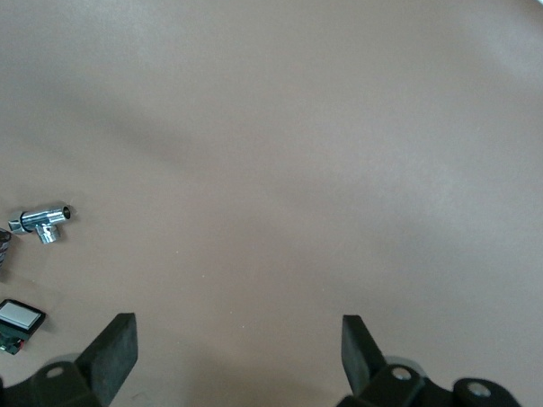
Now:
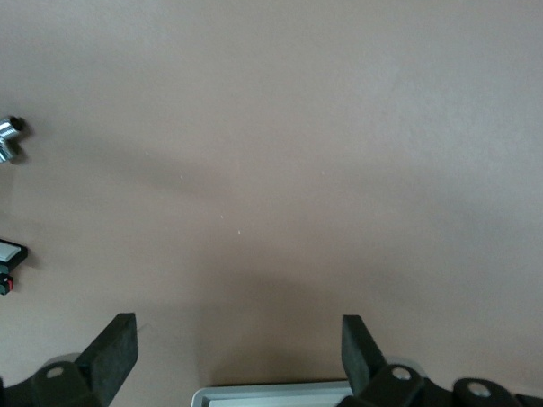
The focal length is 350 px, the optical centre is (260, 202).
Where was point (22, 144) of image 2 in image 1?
[65, 227]
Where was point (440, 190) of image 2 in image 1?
[413, 313]
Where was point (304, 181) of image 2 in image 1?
[306, 292]
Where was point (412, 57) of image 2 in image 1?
[408, 212]
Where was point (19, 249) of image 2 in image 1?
[39, 315]
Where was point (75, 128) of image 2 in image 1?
[117, 222]
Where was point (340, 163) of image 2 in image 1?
[337, 282]
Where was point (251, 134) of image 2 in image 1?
[269, 250]
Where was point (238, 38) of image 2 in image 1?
[274, 175]
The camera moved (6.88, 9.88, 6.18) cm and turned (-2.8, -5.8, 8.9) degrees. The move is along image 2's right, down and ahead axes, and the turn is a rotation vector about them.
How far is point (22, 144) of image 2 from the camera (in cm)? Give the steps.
In image 1: (65, 227)
Lens distortion: small
Corrected for the turn = (65, 227) rotated by (2.8, 5.8, -8.9) degrees = (114, 235)
Disparity in x = 114 - 22 = 92 px
Pixels from centre = 114 - 260 = -146 px
Depth = (focal length * move right - pixels from centre * move ahead) / disparity = (350 * 6.88 - (-146) * 6.18) / 92 = (2408 - (-902.28)) / 92 = 3310.28 / 92 = 36.0 cm
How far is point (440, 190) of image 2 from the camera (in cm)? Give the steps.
In image 1: (413, 313)
Lens distortion: small
Corrected for the turn = (413, 313) rotated by (2.8, 5.8, -8.9) degrees = (470, 271)
Disparity in y = 271 - 190 = 81 px
Pixels from centre = 271 - 202 = 69 px
Depth = (focal length * move down - pixels from centre * move ahead) / disparity = (350 * 9.88 - 69 * 6.18) / 81 = (3458 - 426.42) / 81 = 3031.58 / 81 = 37.4 cm
